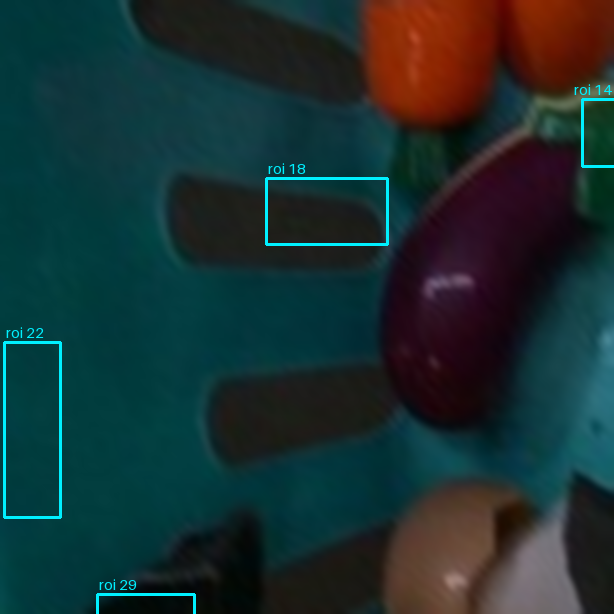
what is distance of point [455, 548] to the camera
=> 18.5 cm
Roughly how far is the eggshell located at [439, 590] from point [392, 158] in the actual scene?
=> 8.2 cm
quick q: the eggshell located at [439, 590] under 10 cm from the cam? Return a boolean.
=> false
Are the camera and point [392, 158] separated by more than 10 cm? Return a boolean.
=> true
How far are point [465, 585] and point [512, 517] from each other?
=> 1.7 cm
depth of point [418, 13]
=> 19.3 cm
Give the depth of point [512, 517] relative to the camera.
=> 18.6 cm
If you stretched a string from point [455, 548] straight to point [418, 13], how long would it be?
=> 9.3 cm
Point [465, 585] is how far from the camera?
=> 18.1 cm
